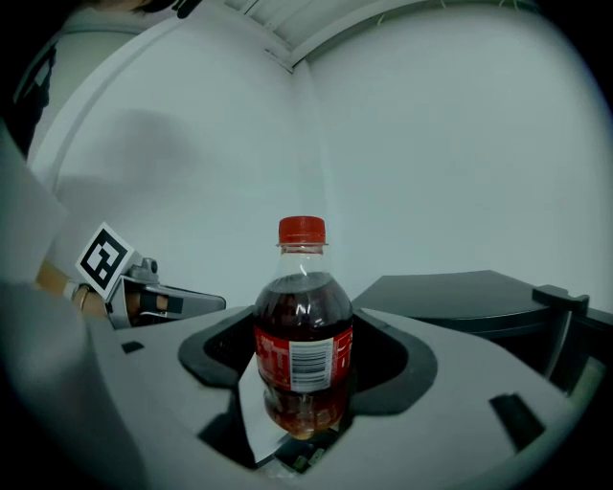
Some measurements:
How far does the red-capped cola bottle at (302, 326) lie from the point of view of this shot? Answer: 5.8 cm.
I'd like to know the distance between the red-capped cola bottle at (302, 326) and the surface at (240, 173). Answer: 56.3 cm.
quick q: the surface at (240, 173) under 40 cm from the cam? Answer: No.
